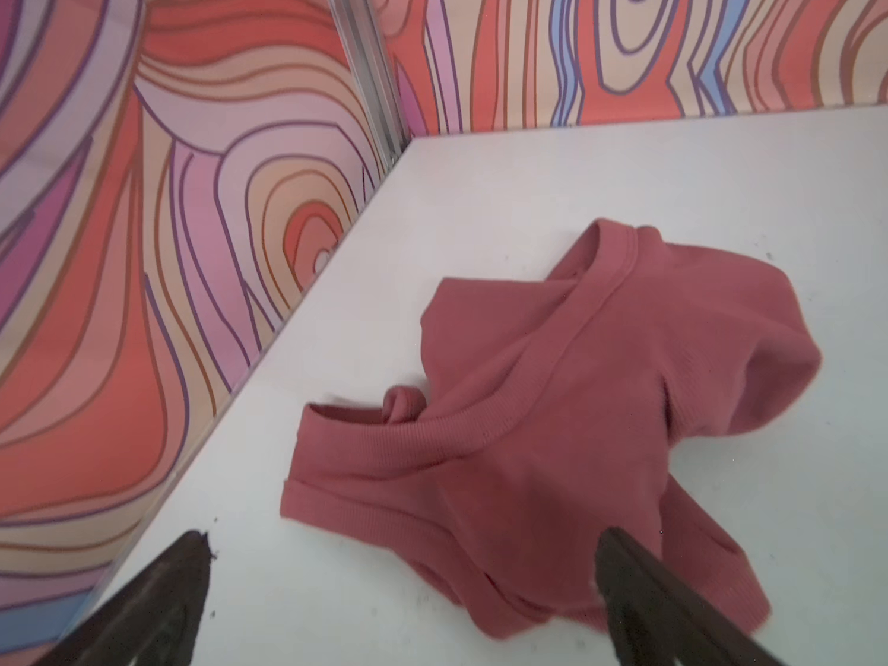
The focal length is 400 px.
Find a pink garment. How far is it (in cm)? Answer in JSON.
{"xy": [656, 345], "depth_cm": 15.3}
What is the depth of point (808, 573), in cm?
16.2
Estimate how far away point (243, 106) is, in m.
0.360
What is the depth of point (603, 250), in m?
0.223
